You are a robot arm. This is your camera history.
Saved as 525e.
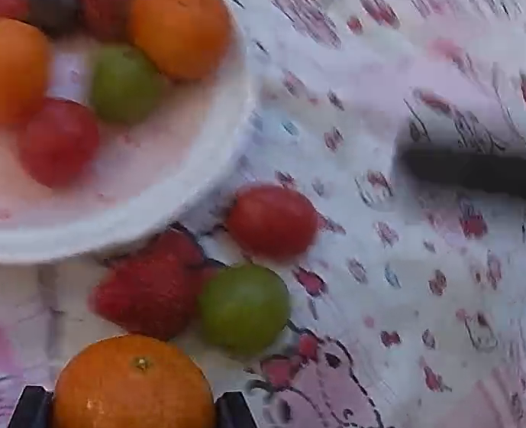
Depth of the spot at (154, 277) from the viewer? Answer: approximately 14 cm
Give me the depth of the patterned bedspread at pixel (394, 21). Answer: approximately 29 cm
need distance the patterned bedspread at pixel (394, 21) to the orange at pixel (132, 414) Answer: approximately 29 cm
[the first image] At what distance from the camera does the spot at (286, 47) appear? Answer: approximately 24 cm
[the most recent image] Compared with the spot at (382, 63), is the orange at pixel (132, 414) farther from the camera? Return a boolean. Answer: false
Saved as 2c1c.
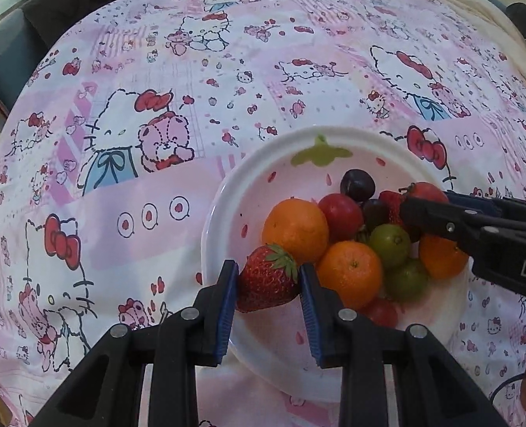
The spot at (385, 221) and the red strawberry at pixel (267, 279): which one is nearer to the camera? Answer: the red strawberry at pixel (267, 279)
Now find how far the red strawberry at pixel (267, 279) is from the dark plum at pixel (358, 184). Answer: approximately 10 cm
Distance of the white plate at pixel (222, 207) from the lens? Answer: approximately 15 cm
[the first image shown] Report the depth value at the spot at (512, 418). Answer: approximately 18 cm
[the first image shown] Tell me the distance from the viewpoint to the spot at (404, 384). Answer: approximately 18 cm
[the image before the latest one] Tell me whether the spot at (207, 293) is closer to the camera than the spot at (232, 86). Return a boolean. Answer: true
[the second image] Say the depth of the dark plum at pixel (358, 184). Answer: approximately 17 cm
